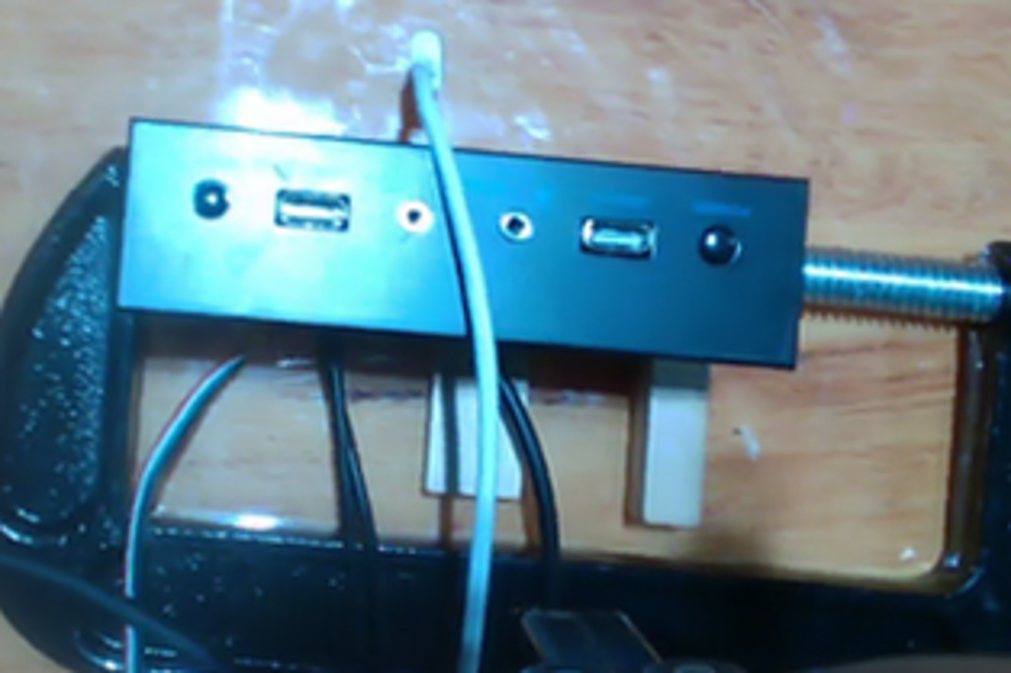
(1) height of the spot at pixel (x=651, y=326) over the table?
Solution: 8.0 cm.
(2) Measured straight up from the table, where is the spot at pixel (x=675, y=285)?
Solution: 8.0 cm.
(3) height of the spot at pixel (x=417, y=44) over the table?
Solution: 0.0 cm.
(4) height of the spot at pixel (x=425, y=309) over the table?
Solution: 8.0 cm.
